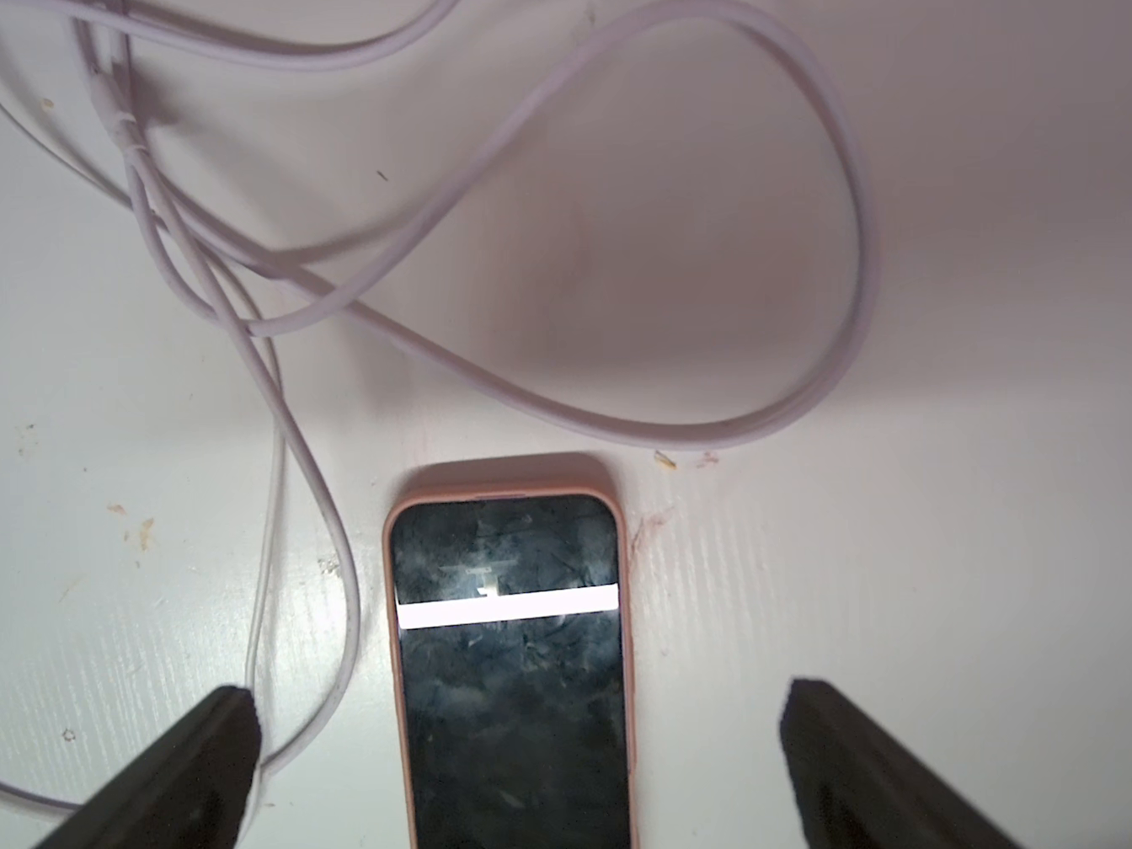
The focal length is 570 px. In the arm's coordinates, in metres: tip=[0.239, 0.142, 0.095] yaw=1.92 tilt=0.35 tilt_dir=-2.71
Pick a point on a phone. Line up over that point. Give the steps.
Phone: at (508, 613)
Where the gripper would land: (524, 545)
Gap right in the image ≈ -0.005 m
Gap up in the image ≈ -0.022 m
Image right, in the arm's axes = (cos(yaw), sin(yaw)) = (cos(1.92), sin(1.92)) = (-0.342, 0.940)
Image up, in the arm's axes = (-sin(yaw), cos(yaw)) = (-0.940, -0.342)
Move = gap right * image right + gap up * image up = -0.005 * (-0.342, 0.940) + (-0.022) * (-0.940, -0.342) = (0.022, 0.003) m
Target = tip + move = (0.239, 0.142) + (0.022, 0.003) = (0.261, 0.145) m
Distance to move = sqrt(0.022^2 + 0.003^2) = 0.022 m
Already lined up (within 0.02 m)? 0.022 >= 0.02, so no
